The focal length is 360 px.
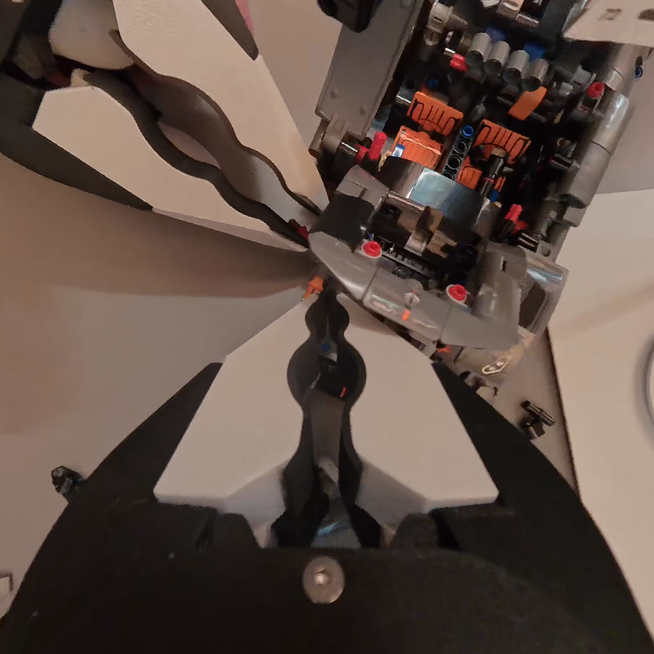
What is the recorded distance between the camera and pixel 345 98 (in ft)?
0.494

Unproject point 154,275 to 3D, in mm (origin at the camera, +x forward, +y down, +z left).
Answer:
(185, -26, 88)

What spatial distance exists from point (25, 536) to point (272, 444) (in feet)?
0.579

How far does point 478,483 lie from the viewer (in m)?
0.066

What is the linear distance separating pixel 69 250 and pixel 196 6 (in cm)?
13.3

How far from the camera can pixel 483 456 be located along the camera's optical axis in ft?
0.233

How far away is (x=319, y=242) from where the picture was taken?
0.108 metres

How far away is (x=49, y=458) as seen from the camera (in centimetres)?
17.2

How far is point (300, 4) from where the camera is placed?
20.6 centimetres

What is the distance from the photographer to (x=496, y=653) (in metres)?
0.043

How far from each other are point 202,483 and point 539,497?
2.37 inches

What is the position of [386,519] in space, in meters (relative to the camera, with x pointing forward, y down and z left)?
(0.073, 0.039, -0.012)

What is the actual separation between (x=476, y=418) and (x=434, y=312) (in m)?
0.035

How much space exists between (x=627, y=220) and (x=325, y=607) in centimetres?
24.3

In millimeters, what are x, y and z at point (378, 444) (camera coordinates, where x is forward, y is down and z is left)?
(73, 24, -10)

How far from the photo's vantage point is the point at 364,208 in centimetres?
12.2

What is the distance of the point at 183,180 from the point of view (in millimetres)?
134

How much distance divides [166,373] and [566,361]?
0.670 ft
